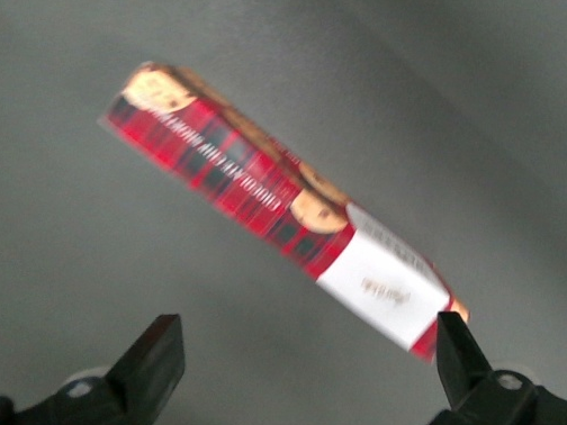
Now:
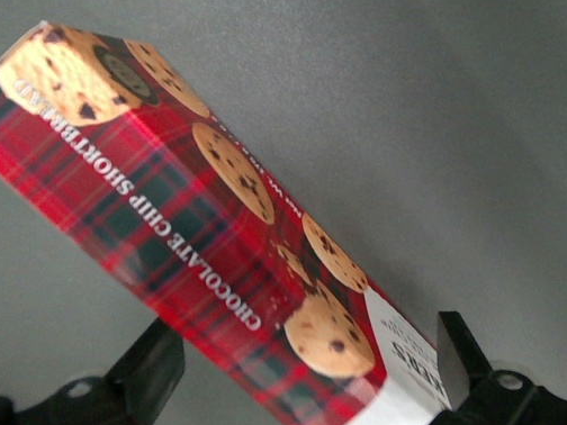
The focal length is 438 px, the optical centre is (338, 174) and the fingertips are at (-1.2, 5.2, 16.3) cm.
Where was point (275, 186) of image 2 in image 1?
[279, 143]
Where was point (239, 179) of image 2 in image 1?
[256, 136]
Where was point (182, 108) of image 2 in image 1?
[215, 101]
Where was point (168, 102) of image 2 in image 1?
[207, 98]
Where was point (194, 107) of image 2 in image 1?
[221, 100]
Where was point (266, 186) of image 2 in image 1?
[274, 142]
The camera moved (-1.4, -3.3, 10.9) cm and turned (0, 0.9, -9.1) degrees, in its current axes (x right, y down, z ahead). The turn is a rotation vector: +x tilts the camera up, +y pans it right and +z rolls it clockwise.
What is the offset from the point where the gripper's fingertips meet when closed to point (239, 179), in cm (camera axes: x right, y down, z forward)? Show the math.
Match in image 1: (256, 136)
Lens distortion: small
Corrected for the turn = (256, 136) rotated by (0, -0.9, 9.1) degrees = (256, 123)
Shift in y = 123 - 179 = -56 px
Pixels from centre = 123 - 174 = -51 px
Depth = (focal length × move down - pixels from centre × move ahead) / shift = (438 × (-3.3) - (-51) × 10.9) / (-56) = (-1445.4 - (-555.9)) / (-56) = -889.5 / (-56) = 15.9 cm
Right of the camera = (x - centre x) × depth / focal length = (239 - 338) × 15.9 / 438 = -3.6 cm
Down from the camera = (y - centre y) × depth / focal length = (179 - 174) × 15.9 / 438 = 0.2 cm
From the fingertips = (right, down, depth) - fingertips = (-3.6, 0.2, 15.9) - (-1.2, 5.2, 16.3) = (-2.4, -5.0, -0.4) cm
Would the fingertips close on that exact spot? no
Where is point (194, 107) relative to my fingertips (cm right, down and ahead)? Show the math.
Match in image 1: (221, 100)
Lens distortion: small
Corrected for the turn = (221, 100) rotated by (0, -0.9, 9.1) degrees = (227, 82)
Shift in x = 227 - 194 = 33 px
Pixels from centre = 227 - 338 = -111 px
Depth = (focal length × move right - pixels from centre × move ahead) / shift = (438 × (-1.4) - (-111) × 10.9) / 33 = (-613.2 - (-1209.9)) / 33 = 596.7 / 33 = 18.1 cm
Right of the camera = (x - centre x) × depth / focal length = (194 - 338) × 18.1 / 438 = -6.0 cm
Down from the camera = (y - centre y) × depth / focal length = (107 - 174) × 18.1 / 438 = -2.8 cm
From the fingertips = (right, down, depth) - fingertips = (-6.0, -2.8, 18.1) - (-1.2, 5.2, 16.3) = (-4.8, -8.0, 1.8) cm
Would the fingertips close on that exact spot? no
